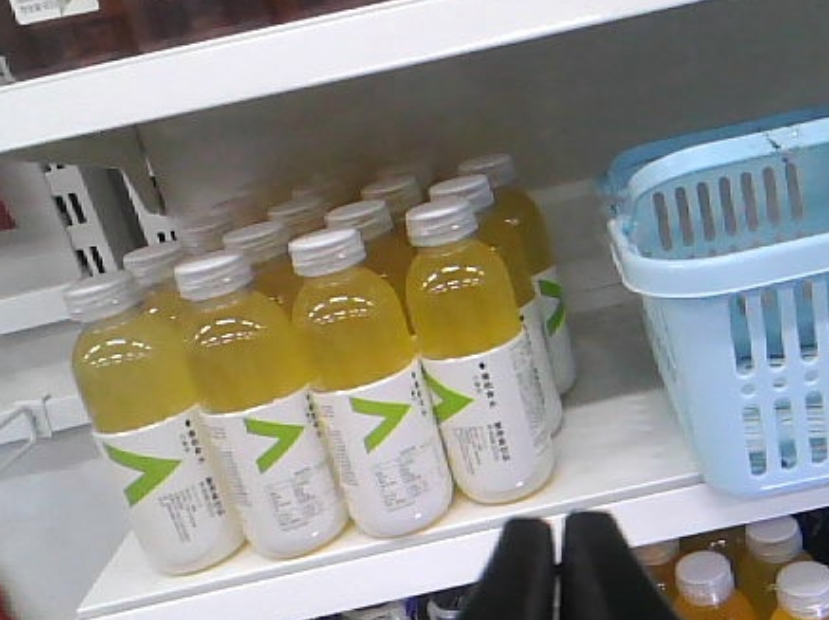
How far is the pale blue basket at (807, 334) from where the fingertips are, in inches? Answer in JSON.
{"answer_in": 15.2}
